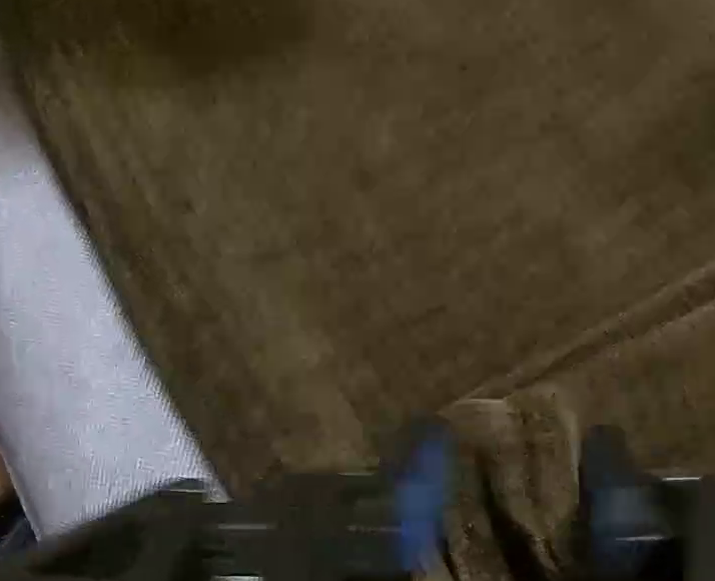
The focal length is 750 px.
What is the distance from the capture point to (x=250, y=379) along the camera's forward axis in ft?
0.61

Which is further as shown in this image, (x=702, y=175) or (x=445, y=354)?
(x=702, y=175)

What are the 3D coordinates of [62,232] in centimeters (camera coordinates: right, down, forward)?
(-9.1, -1.6, 21.6)

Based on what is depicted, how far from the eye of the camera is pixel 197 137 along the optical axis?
0.709 ft

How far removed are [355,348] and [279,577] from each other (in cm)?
11.7

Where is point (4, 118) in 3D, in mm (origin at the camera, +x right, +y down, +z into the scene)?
(-125, -57, 236)

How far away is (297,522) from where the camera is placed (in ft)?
0.29

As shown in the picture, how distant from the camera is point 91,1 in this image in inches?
9.28

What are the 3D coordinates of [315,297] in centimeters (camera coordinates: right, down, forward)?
(-1.1, 0.2, 19.5)

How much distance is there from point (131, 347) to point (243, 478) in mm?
50

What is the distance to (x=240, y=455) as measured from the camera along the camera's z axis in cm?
18.1

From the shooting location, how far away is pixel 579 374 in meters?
0.17

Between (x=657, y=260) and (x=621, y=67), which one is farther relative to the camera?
(x=621, y=67)

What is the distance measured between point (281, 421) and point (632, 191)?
123 mm

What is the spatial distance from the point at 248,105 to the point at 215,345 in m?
0.08

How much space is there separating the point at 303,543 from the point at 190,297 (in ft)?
0.40

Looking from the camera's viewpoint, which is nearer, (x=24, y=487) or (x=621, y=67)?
(x=24, y=487)

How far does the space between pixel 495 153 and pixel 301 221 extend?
62 millimetres

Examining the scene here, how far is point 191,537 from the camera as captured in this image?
0.08m

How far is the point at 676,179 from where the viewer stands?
0.22 m

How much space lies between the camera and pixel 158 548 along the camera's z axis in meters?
0.08
